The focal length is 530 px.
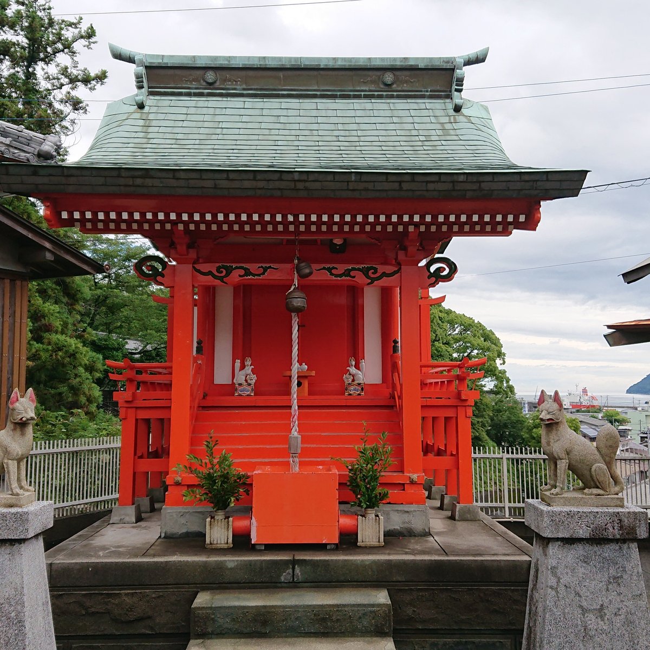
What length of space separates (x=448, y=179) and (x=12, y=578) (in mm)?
5480

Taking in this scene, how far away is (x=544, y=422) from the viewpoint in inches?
171

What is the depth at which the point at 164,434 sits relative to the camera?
8836 millimetres

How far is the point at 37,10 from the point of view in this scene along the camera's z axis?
54.5 ft

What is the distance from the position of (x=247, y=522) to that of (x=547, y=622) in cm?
335

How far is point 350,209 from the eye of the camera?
634 cm

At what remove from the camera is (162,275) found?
702 cm

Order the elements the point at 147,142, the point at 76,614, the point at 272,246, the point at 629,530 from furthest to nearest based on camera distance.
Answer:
the point at 272,246, the point at 147,142, the point at 76,614, the point at 629,530

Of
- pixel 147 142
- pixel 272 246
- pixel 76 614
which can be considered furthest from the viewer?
pixel 272 246

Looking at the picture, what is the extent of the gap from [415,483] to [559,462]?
277 cm

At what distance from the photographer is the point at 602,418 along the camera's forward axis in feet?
96.5

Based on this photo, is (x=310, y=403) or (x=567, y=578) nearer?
(x=567, y=578)

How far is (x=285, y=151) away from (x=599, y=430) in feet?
16.6

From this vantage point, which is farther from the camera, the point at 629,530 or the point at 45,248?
the point at 45,248

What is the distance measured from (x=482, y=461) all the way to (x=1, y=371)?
839cm

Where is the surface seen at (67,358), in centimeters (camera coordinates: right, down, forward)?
(-614, 81, 1268)

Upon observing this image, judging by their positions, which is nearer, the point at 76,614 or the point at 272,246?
the point at 76,614

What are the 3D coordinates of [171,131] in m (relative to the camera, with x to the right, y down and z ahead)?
(-2.22, -2.80, 7.71)

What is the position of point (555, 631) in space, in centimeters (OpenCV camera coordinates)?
(164, 218, 378)

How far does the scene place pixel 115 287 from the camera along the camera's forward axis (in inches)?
824

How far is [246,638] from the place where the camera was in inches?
191

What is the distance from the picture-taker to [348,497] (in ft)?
22.0

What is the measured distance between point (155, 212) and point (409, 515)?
15.6ft
